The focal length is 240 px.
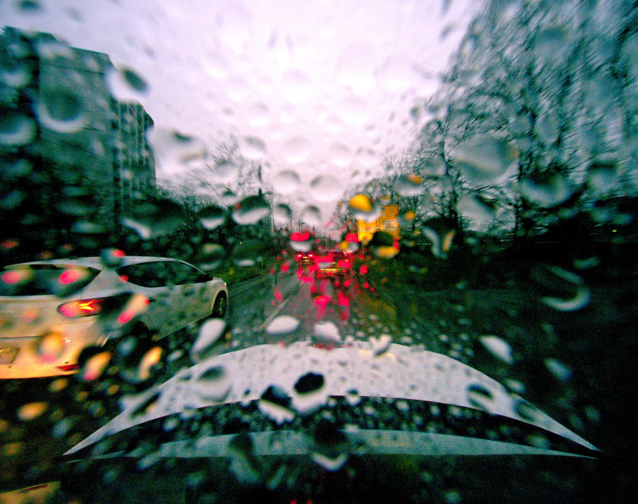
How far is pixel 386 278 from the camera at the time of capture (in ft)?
38.0

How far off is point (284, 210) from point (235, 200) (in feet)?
35.6

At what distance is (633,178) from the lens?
3616mm

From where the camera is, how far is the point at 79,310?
2.44 metres

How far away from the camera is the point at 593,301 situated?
563 centimetres

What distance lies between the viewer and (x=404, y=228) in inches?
796

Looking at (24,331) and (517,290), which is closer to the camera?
(24,331)

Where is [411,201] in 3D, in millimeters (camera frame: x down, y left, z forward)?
(-4057, -7278, 19815)

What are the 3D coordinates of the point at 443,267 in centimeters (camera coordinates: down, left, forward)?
(103, -728, 1442)

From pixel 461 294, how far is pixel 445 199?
13.7m

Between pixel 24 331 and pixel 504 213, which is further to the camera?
pixel 504 213

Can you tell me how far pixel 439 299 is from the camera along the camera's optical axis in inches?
274

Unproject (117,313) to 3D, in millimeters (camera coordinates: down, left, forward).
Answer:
(741, 2469, 2861)

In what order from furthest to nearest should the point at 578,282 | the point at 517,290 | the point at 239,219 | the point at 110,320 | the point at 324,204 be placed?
the point at 239,219, the point at 324,204, the point at 578,282, the point at 517,290, the point at 110,320

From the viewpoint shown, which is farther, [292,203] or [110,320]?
[292,203]

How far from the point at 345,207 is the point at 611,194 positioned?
17565 mm

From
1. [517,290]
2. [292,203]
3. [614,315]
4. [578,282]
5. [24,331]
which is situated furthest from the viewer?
[292,203]

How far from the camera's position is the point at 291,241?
34326 millimetres

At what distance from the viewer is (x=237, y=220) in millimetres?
35594

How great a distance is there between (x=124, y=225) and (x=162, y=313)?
67.9 m

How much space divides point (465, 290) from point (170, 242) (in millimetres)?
49453

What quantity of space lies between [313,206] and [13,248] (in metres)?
27.3

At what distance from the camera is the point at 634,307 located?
501cm
